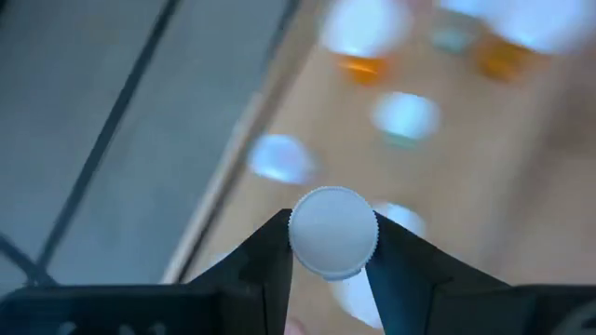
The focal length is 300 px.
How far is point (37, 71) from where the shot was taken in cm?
148.8

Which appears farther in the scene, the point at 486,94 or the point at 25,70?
the point at 25,70

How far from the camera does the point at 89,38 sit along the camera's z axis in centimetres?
142.4

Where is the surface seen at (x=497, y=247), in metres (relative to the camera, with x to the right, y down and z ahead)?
(0.176, 0.069, 0.266)

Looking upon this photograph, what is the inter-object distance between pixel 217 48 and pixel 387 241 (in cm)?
129.7

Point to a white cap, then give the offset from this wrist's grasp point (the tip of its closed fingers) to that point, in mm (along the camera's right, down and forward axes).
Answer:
(332, 232), offset (-1, -1, -23)

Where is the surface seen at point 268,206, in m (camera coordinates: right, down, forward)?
(-0.031, 0.035, 0.296)

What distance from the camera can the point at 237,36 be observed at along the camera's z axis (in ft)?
3.932

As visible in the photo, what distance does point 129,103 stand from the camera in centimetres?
129.4

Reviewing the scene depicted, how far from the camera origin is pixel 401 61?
30.7 cm

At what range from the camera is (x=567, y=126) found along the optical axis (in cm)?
26.0

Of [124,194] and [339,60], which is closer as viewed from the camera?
[339,60]

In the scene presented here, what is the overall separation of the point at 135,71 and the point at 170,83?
207mm

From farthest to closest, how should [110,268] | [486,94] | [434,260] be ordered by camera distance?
[110,268] > [486,94] > [434,260]

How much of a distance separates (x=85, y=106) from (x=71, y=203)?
442 millimetres

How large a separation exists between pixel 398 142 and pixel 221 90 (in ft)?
3.328

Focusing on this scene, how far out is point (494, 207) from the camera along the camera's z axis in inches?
10.60

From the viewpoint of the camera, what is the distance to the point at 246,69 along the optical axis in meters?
1.164
